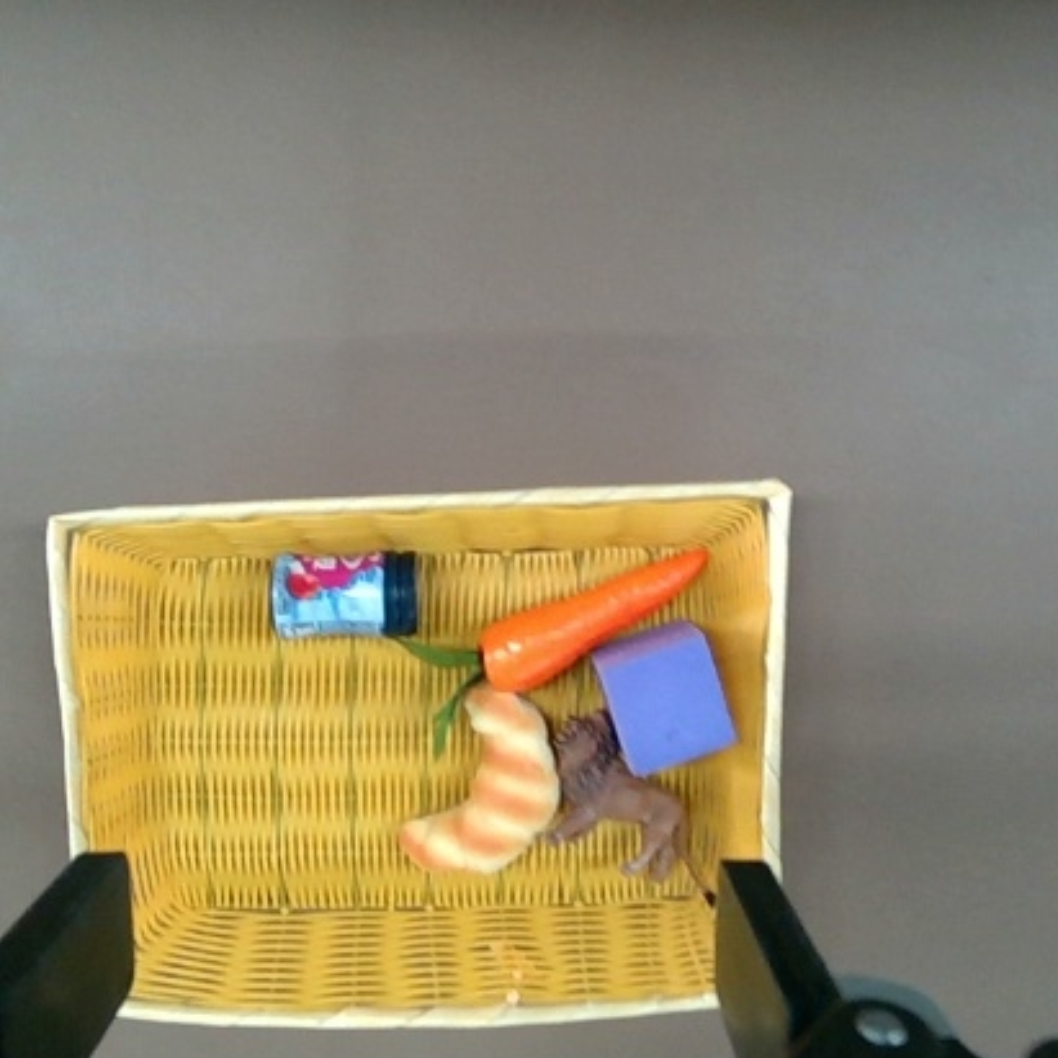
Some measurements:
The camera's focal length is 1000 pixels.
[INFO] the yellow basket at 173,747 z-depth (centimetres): 59
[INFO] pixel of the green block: Not visible.
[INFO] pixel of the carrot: 593,624
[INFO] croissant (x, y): 487,794
